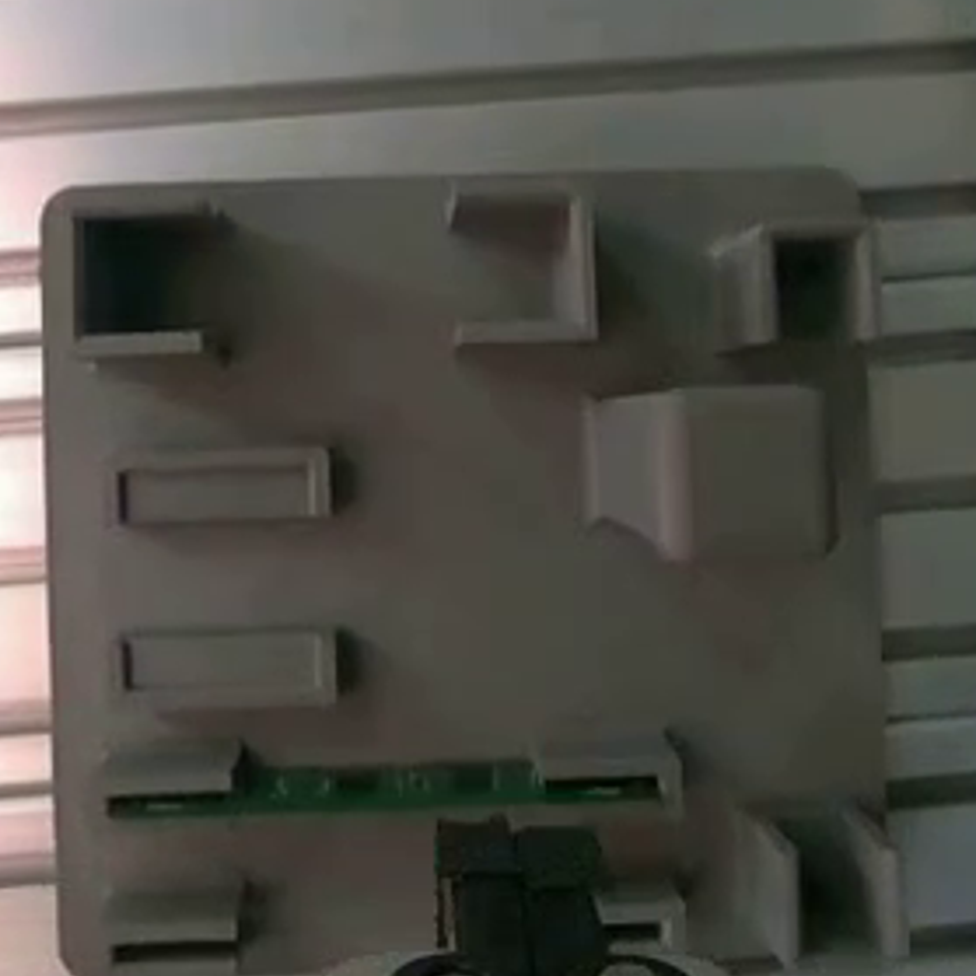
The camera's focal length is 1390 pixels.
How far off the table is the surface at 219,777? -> approx. 1 inch
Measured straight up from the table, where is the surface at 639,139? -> approx. 0 inches
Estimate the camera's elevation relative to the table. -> approx. 15 inches
